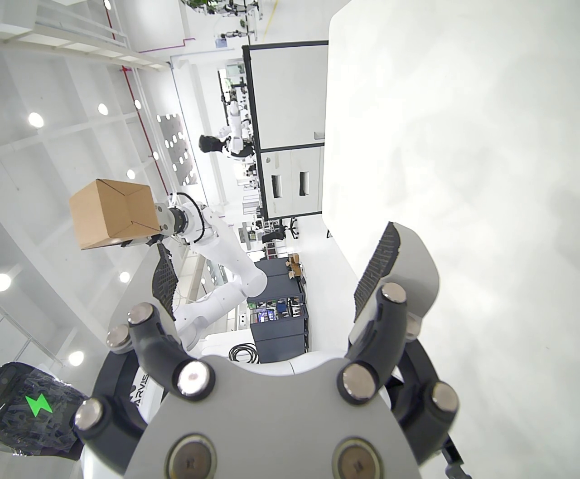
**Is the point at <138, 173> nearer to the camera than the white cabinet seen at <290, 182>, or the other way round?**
The white cabinet seen at <290, 182> is nearer the lens.

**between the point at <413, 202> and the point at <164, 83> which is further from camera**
The point at <164, 83>, I'd say.

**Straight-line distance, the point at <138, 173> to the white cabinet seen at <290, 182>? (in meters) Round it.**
That's roughly 5.3 m.

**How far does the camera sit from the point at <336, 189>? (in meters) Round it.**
Close to 0.6 m.

